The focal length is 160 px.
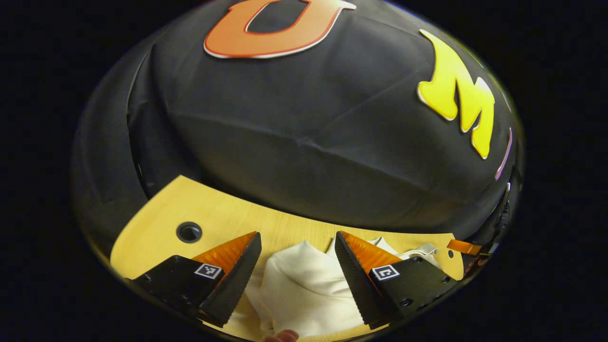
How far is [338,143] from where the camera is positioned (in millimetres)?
227

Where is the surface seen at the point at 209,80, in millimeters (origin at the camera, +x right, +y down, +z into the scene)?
(-160, -184, 176)

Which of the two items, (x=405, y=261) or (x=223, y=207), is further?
(x=223, y=207)

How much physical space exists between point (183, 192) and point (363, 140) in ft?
1.228

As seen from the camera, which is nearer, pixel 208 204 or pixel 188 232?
pixel 188 232

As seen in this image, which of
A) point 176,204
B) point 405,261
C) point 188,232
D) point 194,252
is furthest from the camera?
point 176,204

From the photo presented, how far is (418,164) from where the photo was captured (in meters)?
0.224

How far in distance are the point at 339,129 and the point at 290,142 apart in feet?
0.260

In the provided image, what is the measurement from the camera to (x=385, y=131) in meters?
0.205

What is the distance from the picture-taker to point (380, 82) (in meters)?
0.165

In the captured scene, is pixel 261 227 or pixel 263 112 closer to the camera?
pixel 263 112

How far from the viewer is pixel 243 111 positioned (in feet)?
0.691

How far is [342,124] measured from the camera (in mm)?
211

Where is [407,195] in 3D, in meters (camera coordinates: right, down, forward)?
(0.224, 0.051, 0.267)

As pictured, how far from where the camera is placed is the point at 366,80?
167mm

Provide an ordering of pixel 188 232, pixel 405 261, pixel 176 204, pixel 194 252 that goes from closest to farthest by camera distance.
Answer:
pixel 405 261 → pixel 194 252 → pixel 188 232 → pixel 176 204

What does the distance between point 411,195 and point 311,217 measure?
9.04 inches

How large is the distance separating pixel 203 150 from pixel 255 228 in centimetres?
20.5

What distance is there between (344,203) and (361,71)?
0.273 m

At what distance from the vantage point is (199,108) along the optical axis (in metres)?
0.205

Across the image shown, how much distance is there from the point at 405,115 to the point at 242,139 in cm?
27.3

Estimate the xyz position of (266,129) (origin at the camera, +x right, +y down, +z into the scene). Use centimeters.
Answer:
(-5.7, -8.0, 22.6)

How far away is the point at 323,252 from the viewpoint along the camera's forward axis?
243 mm
